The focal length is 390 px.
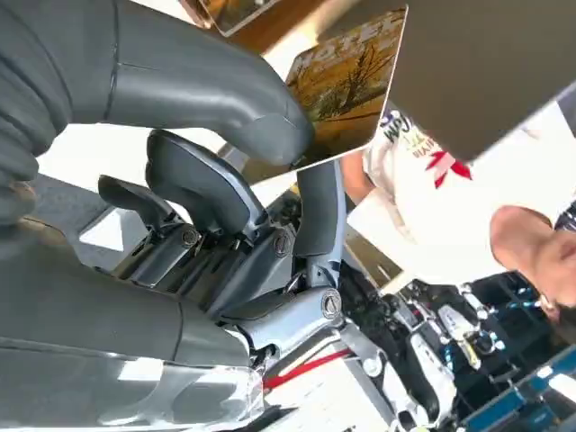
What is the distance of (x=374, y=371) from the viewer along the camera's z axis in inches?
68.10

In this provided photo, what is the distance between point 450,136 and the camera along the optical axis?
0.298 metres

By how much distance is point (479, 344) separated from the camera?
12.659ft

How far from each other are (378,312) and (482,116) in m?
1.790

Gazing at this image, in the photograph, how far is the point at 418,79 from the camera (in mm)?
335

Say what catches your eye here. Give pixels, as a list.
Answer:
- card (346, 85)

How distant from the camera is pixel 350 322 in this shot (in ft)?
6.258

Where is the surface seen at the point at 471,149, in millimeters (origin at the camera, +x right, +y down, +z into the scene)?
(137, -49, 285)

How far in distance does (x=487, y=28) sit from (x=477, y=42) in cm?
1.6

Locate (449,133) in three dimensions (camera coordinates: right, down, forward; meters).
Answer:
(0.126, -0.064, 0.299)

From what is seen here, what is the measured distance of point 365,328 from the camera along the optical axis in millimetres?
1905

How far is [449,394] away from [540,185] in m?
1.392

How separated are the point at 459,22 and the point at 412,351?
5.931 ft

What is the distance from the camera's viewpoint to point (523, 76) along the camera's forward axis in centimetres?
28.7

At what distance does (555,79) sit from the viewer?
10.77 inches

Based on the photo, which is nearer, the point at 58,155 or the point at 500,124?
the point at 500,124
